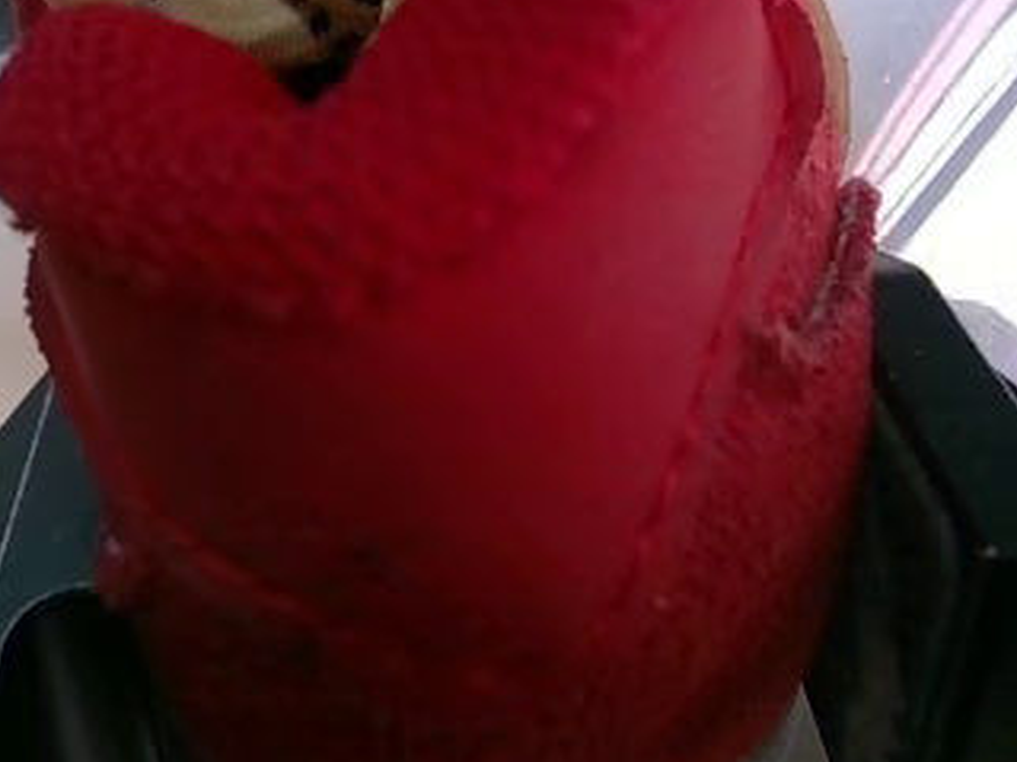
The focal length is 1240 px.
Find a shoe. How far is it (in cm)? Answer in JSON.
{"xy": [460, 349], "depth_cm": 5.9}
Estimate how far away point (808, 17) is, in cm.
6.2
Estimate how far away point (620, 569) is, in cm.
6.0
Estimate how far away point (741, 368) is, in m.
0.06
